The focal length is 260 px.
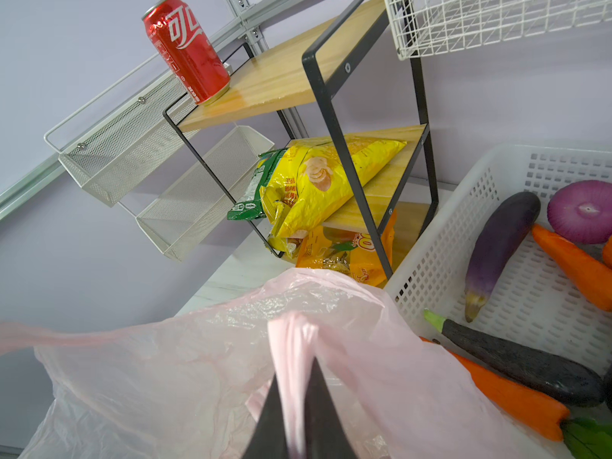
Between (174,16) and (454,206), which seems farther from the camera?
(454,206)

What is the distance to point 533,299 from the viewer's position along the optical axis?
0.35m

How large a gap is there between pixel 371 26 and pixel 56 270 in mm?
700

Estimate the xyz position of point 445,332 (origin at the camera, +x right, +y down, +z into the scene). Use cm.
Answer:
(17.9, 12.3, 34.4)

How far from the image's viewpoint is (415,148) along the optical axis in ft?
1.22

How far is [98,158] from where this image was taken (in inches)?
19.09

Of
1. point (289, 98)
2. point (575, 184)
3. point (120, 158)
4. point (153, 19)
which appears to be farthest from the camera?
point (120, 158)

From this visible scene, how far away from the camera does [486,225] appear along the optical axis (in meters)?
0.40

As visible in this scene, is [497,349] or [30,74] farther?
[30,74]

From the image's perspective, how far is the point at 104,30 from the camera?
1.502 feet

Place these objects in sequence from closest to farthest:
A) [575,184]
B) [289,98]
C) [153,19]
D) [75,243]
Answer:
[289,98] → [153,19] → [575,184] → [75,243]

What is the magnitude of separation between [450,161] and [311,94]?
42.0 centimetres

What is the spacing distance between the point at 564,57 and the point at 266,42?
0.56 m

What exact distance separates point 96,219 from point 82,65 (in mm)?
280

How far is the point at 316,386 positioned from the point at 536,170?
0.47 metres

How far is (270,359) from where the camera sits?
220 mm

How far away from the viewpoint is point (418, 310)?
368 millimetres

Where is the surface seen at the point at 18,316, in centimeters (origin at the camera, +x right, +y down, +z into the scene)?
(-59.4, 16.8, 50.7)

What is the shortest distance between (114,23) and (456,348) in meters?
0.77

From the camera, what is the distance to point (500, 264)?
0.37 meters

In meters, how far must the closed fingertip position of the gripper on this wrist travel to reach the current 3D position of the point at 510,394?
0.31

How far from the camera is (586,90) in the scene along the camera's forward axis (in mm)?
324

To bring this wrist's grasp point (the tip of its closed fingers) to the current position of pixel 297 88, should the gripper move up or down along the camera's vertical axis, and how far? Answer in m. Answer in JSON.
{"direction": "up", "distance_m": 0.166}

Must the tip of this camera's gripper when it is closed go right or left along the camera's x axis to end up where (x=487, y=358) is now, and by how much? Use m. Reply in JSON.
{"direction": "right", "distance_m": 0.215}

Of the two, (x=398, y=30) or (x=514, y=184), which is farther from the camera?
(x=514, y=184)

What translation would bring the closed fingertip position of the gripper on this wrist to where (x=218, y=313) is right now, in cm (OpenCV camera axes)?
(-7.3, 2.2, 13.2)

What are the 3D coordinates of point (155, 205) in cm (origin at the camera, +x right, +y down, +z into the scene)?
(-34.8, -5.1, 57.6)
